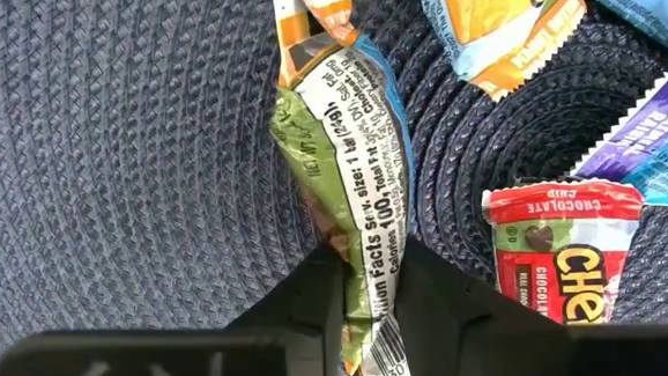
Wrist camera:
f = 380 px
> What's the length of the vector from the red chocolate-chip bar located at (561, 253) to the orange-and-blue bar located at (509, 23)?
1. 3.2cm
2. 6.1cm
2.
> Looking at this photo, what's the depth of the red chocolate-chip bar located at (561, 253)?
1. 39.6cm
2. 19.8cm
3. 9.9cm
3.
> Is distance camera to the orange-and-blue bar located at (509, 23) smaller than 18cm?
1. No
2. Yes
2.
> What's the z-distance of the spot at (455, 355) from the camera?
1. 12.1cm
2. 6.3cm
2.
